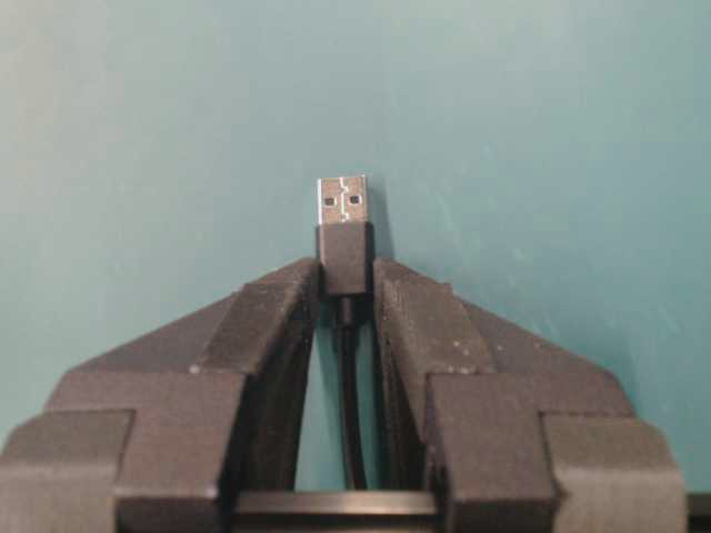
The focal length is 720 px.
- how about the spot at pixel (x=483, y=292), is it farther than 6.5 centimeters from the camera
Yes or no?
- Yes.
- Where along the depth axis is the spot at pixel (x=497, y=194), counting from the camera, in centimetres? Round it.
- 16 centimeters.
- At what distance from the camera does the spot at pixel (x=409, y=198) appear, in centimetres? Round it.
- 16 centimeters.
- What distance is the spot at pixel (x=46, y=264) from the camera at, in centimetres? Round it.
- 18 centimeters.
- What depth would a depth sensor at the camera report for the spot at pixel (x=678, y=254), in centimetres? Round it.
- 15 centimeters.
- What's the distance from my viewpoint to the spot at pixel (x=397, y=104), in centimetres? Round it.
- 17 centimeters.
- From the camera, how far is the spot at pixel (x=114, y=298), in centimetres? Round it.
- 17 centimeters.
